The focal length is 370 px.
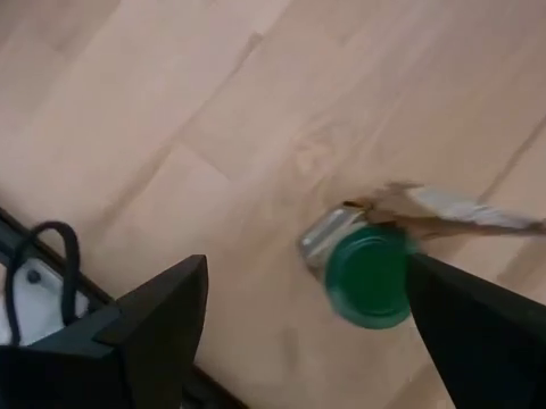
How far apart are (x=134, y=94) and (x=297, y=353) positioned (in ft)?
0.701

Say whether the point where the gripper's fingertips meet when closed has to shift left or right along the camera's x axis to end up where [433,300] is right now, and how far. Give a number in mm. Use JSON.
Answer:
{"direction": "right", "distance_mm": 31}

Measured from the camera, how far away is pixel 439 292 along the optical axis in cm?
8.6

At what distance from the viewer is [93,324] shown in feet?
0.206

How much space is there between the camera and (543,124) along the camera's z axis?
0.258 meters

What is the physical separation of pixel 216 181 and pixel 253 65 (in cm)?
8.3

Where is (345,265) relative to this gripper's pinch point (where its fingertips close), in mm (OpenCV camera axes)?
(21, 5, 42)

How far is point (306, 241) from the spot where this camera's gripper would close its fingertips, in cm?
14.9

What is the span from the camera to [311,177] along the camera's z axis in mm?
256

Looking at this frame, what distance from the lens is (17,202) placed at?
9.93 inches

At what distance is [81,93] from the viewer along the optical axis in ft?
0.823

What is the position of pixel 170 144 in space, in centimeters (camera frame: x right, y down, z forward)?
(-7.1, -4.1, 25.3)

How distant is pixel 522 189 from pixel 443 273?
0.220 metres

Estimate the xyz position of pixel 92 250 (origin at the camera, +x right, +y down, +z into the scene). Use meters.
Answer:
(-0.126, 0.032, 0.254)

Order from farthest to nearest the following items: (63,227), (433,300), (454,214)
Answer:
1. (63,227)
2. (454,214)
3. (433,300)

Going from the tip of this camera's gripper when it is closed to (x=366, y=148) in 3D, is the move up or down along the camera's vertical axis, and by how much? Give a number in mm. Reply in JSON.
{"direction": "up", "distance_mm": 59}

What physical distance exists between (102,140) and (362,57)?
0.188 metres

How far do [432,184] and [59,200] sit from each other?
26.0 centimetres

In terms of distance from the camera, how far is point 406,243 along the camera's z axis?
15.2 centimetres

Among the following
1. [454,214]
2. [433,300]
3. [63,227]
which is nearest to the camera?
[433,300]

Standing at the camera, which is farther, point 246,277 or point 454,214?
point 246,277

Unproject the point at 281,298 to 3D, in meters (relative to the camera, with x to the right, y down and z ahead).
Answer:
(0.006, 0.066, 0.258)

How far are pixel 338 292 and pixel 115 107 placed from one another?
0.197 meters

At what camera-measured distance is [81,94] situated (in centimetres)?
25.1

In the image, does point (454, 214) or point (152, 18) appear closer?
point (454, 214)

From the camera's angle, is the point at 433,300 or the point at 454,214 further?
the point at 454,214

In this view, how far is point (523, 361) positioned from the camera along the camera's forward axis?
62 mm
